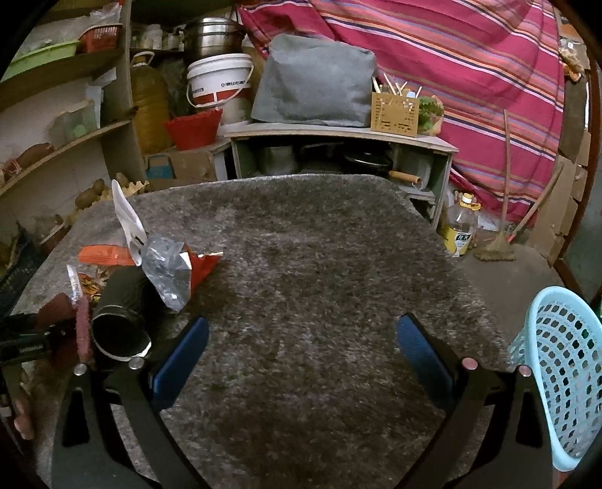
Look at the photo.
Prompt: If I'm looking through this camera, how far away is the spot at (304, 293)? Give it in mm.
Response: about 205mm

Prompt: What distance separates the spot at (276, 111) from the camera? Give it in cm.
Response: about 80cm

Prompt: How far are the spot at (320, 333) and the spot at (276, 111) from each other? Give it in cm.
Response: about 88cm

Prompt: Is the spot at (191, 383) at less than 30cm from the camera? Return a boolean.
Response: true

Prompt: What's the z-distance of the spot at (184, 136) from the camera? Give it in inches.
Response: about 27in

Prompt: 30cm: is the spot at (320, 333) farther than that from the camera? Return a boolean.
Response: false

